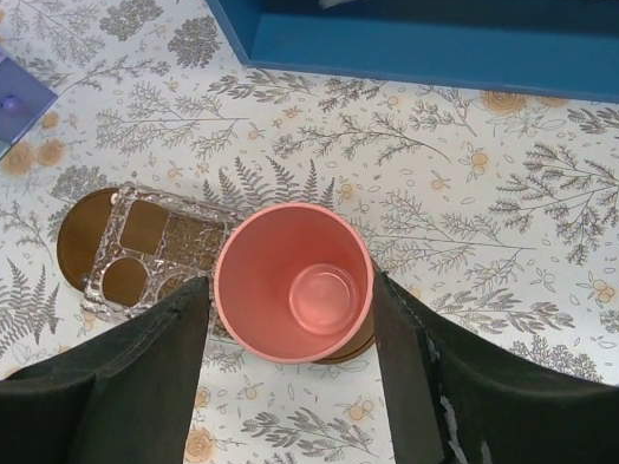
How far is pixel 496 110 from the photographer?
41.1cm

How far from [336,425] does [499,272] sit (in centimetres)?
18.2

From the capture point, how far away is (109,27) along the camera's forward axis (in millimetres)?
505

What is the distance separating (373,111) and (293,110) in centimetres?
7.6

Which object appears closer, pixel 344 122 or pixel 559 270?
pixel 559 270

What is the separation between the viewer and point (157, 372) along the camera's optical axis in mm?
93

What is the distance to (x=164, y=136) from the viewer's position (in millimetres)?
462

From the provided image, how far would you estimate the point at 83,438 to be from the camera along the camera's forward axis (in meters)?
0.061

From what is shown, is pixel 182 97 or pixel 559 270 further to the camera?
pixel 182 97

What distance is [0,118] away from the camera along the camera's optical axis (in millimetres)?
455

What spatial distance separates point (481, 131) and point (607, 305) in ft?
0.563

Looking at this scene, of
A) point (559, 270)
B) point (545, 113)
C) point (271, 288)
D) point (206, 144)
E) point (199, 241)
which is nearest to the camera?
point (199, 241)

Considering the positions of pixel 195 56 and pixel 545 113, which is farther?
pixel 195 56

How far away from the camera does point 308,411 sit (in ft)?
1.254

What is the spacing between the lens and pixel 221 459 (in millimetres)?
385

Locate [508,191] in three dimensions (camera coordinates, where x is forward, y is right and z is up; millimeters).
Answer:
(394, 167, 34)

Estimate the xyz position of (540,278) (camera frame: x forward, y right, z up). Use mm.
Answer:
(375, 184, -37)

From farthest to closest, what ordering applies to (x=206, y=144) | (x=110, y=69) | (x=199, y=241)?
(x=110, y=69) > (x=206, y=144) > (x=199, y=241)

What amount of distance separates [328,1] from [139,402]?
404 millimetres

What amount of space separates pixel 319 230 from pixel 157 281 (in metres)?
0.118

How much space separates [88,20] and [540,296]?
542 mm

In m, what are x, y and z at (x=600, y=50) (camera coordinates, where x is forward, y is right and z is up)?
(0.396, 0.247, 0.154)

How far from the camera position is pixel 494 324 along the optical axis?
374 mm
